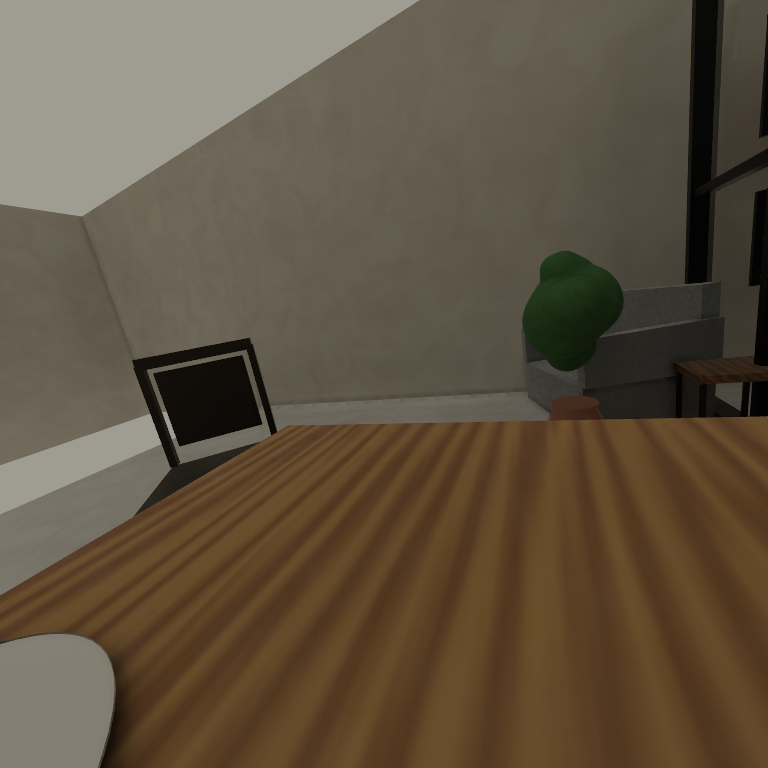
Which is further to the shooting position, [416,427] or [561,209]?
[561,209]

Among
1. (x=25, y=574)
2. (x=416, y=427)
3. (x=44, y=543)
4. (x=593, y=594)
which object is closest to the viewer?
(x=593, y=594)

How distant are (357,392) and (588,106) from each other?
10.046ft

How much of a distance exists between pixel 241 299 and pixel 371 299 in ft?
6.013

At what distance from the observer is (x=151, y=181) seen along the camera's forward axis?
4.030m

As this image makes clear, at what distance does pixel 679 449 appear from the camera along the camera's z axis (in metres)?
0.336

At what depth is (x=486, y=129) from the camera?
247.2 cm

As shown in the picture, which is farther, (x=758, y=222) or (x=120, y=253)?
(x=120, y=253)

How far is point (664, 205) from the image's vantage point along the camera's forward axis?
218.6 centimetres

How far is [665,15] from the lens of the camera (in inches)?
76.68

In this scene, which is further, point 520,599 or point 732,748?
point 520,599

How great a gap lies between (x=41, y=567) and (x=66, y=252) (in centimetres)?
504.6

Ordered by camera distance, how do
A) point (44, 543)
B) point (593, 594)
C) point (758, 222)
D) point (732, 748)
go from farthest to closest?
1. point (44, 543)
2. point (758, 222)
3. point (593, 594)
4. point (732, 748)

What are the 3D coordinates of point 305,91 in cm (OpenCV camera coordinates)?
(-73.8, -275.1, 294.6)

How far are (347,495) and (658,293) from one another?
7.902 ft

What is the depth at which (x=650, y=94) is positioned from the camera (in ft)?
6.779

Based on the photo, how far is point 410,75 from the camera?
2.575 meters

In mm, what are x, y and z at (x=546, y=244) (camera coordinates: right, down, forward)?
(1309, -1124, 2524)

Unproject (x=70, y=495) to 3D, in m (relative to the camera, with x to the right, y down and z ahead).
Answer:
(-2.520, 0.896, 2.518)

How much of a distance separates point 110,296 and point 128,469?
3.728 m

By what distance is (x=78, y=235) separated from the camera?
4.743m

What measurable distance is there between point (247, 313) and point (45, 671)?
166.49 inches

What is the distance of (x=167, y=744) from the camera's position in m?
0.167
